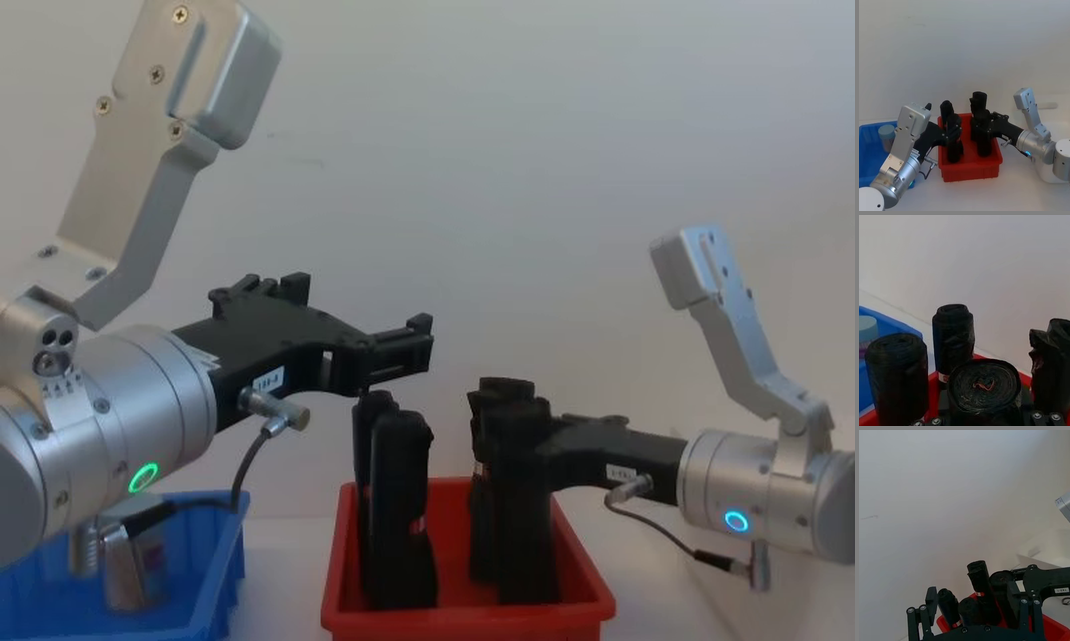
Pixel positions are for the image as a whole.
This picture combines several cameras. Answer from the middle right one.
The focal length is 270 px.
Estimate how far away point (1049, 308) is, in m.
0.383
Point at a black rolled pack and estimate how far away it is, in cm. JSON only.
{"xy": [984, 403], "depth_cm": 13.9}
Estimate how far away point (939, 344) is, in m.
0.268
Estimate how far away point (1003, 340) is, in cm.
46.3
